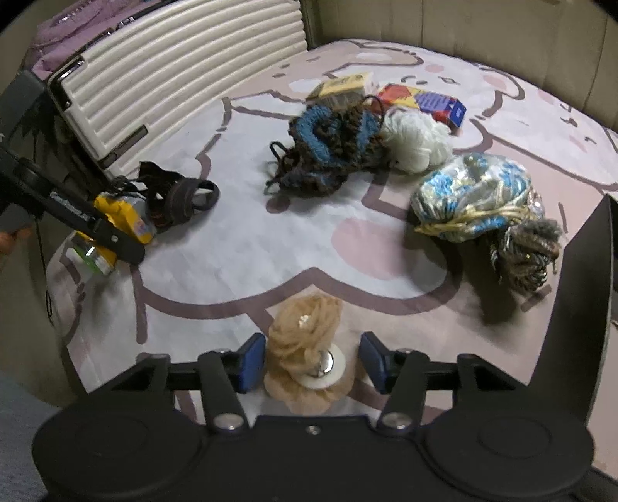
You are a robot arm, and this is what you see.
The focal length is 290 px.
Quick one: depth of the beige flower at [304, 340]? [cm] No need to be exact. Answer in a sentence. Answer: The distance from the camera to the beige flower at [304, 340] is 12 cm.
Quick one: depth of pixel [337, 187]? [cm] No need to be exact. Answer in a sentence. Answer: The distance from the camera to pixel [337, 187] is 22 cm.
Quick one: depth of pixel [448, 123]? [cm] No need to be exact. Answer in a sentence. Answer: The distance from the camera to pixel [448, 123] is 25 cm.
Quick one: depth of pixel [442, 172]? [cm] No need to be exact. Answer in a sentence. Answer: The distance from the camera to pixel [442, 172] is 18 cm.
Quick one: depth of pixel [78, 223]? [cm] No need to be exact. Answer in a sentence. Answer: The distance from the camera to pixel [78, 223] is 16 cm.
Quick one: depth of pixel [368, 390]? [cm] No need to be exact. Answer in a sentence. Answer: The distance from the camera to pixel [368, 390] is 15 cm.
